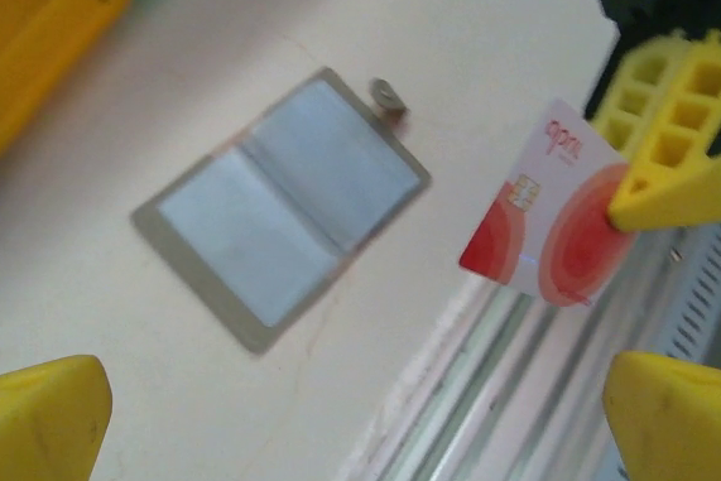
- How close are the fingertips to the red-dot credit card @ x=547, y=215, distance-wise, in cm? Reply in plain English.
- 8.7 cm from the fingertips.
